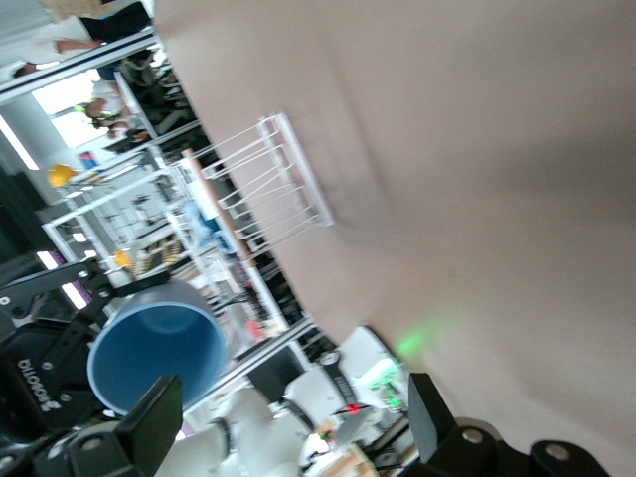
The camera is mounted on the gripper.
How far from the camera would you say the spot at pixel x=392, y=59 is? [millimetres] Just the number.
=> 386
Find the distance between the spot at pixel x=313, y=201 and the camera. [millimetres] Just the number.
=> 807
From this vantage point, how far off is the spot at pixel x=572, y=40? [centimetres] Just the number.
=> 23.9
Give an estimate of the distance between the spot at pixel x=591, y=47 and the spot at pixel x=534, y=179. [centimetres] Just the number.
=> 11.0
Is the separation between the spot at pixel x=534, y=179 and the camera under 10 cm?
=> no
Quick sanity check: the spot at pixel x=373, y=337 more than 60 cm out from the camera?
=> yes
